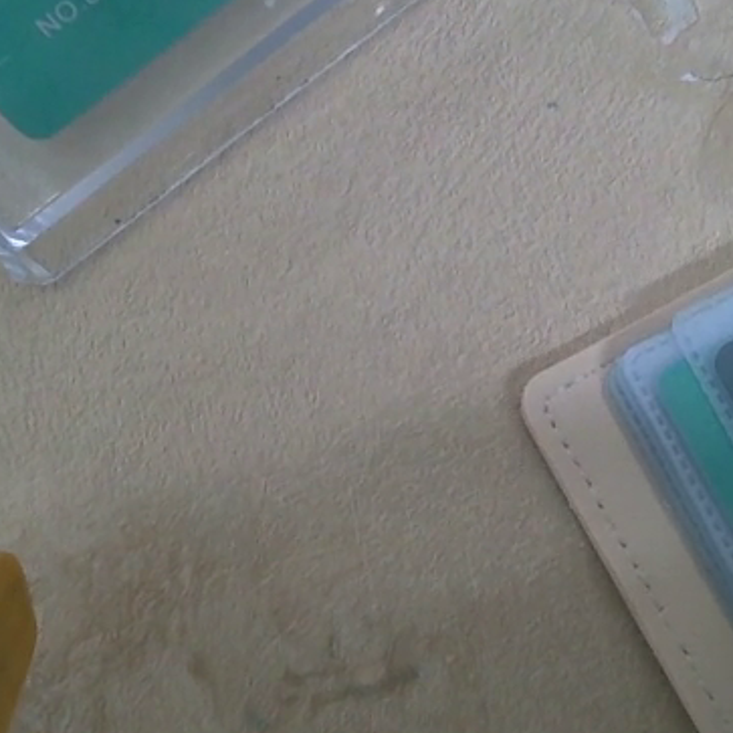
Q1. As a diptych made by cutting this image in two, which panel shows the teal card located at (47,23), right or left?
A1. left

Q2. If the image were flipped top to bottom before planning, on which side, right or left, would the teal card located at (47,23) appear?
A2. left

